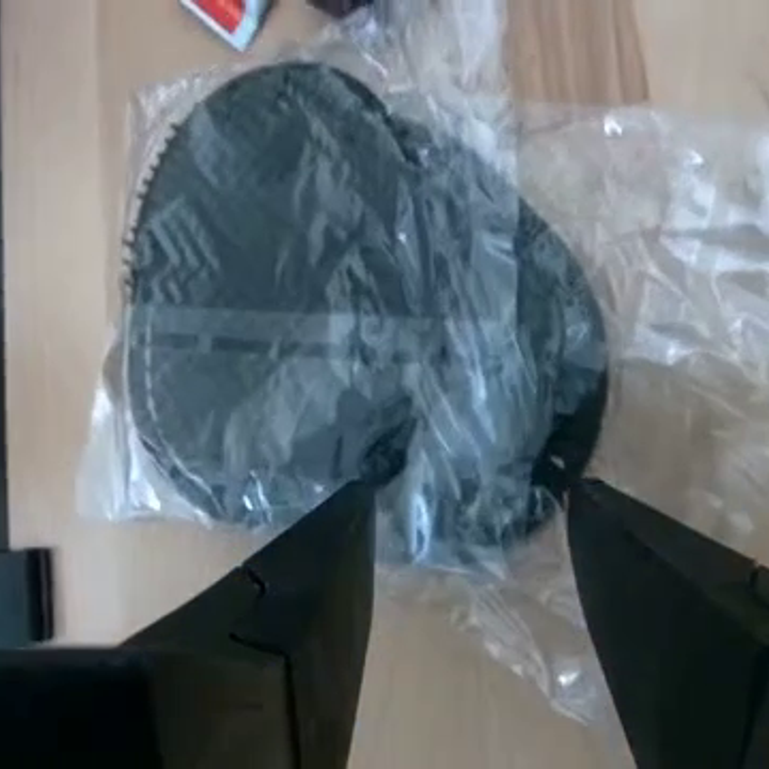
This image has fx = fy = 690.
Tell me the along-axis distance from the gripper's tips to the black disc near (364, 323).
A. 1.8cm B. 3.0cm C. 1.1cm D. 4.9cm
B

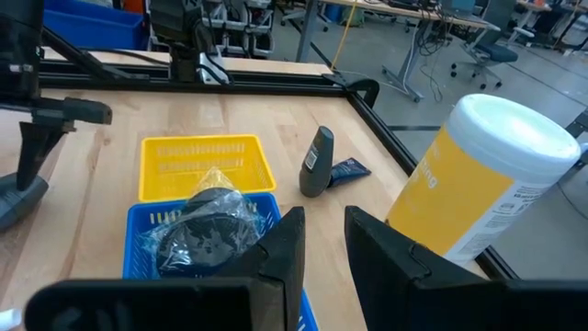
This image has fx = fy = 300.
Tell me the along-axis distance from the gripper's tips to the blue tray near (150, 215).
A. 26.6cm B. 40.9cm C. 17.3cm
C

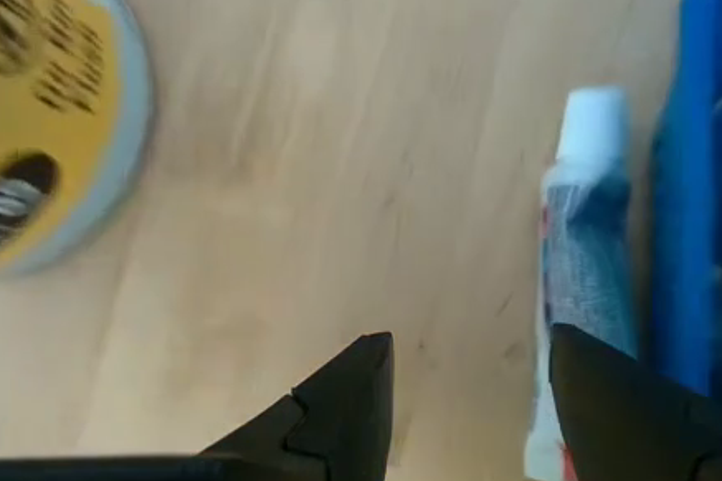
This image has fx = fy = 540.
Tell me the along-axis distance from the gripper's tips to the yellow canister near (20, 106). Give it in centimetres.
2.1cm

